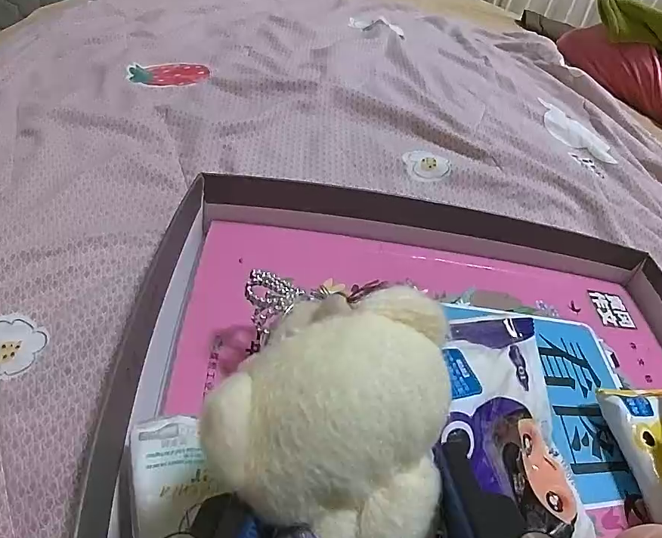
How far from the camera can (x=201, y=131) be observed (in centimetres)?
31.5

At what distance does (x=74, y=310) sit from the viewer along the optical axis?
0.186 meters

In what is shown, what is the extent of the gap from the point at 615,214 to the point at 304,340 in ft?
1.146

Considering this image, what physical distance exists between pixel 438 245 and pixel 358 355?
0.191 meters

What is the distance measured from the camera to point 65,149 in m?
0.270

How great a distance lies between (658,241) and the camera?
0.329m

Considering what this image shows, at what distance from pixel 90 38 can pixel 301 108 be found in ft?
0.926

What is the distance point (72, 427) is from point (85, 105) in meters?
0.271

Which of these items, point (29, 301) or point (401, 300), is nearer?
point (401, 300)

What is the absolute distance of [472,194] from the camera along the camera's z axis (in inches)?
12.72

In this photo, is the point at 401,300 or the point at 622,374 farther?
the point at 622,374

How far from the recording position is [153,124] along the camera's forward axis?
313 millimetres

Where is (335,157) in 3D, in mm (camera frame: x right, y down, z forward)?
(3, -79, 322)

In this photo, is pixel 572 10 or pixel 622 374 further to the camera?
pixel 572 10

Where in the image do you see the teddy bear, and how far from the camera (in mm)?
[339, 414], 84 mm

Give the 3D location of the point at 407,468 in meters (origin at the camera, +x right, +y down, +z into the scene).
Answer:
(0.016, 0.041, 0.088)

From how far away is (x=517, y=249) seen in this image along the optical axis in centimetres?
27.7

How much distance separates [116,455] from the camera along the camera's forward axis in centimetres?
12.8

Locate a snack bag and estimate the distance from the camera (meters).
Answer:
(641, 452), 0.163 meters

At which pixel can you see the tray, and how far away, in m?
(641,264), 0.281 m
